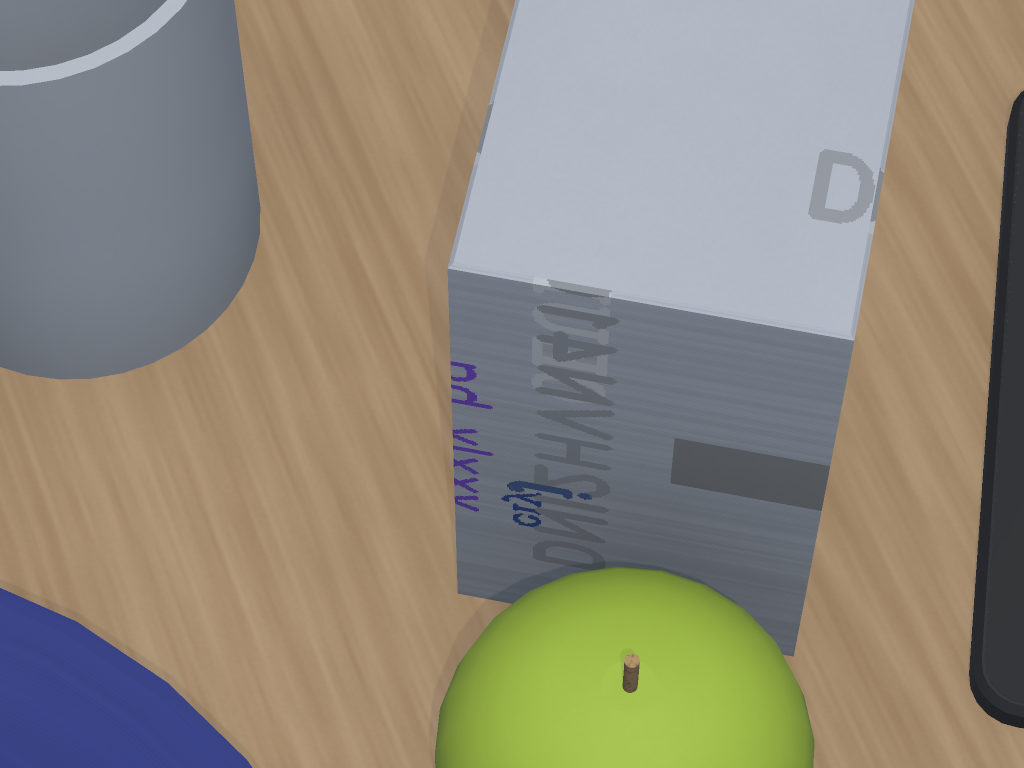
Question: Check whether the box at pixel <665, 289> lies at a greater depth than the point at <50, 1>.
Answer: No.

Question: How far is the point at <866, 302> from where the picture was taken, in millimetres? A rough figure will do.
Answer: 628

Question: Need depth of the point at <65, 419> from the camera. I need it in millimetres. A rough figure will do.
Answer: 615

